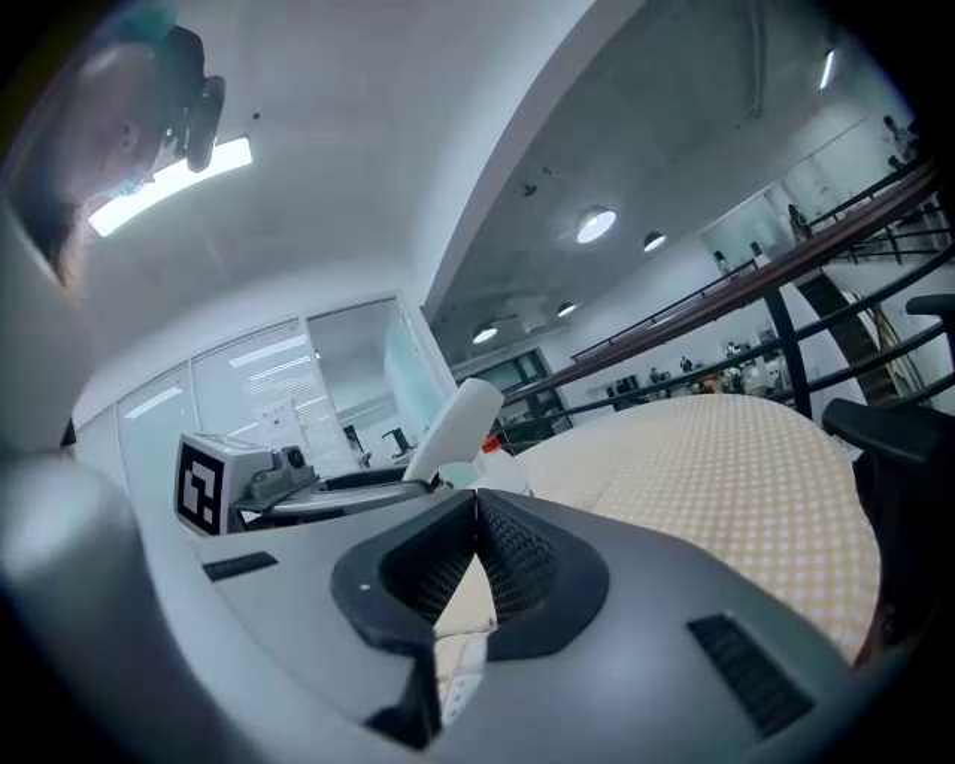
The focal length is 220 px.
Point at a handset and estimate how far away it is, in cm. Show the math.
Pixel: (457, 426)
Endpoints: (430, 478), (490, 383)
Apparent size = sqrt((490 - 430)^2 + (478 - 383)^2) = 112 px
Real size: about 7.1 cm
Distance from the camera = focal length * real size / apparent size = 220 * 7.1 / 112 = 13.9 cm
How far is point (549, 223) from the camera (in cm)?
315.2
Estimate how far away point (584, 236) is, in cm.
214.9
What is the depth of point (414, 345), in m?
2.11
